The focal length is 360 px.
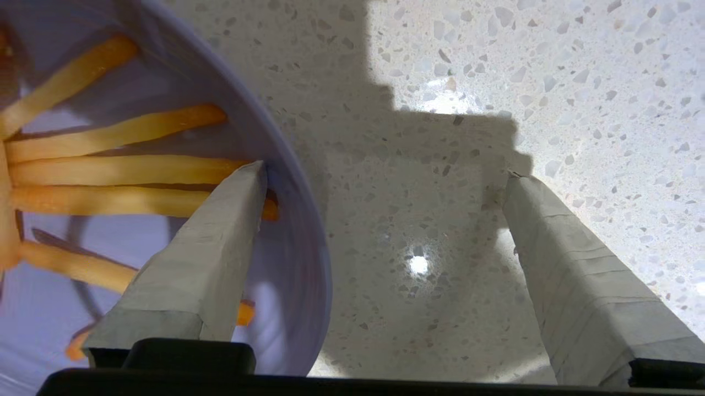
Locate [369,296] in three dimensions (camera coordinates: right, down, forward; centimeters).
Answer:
(0.7, 4.3, 15.7)

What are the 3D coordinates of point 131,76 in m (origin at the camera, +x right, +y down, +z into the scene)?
(-0.077, -0.043, 0.121)

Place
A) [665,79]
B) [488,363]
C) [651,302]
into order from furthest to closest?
[488,363] → [665,79] → [651,302]

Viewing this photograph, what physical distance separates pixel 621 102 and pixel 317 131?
10.4 centimetres

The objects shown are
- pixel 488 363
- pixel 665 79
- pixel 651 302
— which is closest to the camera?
pixel 651 302

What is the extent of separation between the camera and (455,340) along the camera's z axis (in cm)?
16.4

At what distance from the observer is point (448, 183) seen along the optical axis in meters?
0.133

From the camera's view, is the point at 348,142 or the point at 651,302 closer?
the point at 651,302

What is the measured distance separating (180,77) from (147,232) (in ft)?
0.204

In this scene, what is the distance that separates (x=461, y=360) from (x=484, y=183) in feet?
0.297

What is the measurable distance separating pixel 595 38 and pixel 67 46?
0.173m

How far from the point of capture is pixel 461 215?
0.138 m

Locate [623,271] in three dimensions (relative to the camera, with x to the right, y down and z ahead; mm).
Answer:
(63, 17, 82)

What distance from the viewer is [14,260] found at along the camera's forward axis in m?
0.142

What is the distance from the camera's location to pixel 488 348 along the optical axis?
0.164m

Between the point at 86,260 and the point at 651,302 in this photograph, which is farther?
the point at 86,260

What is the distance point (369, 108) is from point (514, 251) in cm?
8.2

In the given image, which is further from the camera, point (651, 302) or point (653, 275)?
point (653, 275)

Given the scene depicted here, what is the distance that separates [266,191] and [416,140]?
0.190 ft

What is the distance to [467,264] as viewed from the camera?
0.482 feet

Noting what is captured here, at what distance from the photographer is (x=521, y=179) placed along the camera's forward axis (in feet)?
0.395

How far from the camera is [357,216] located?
142 millimetres

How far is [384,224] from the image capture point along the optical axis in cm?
14.2
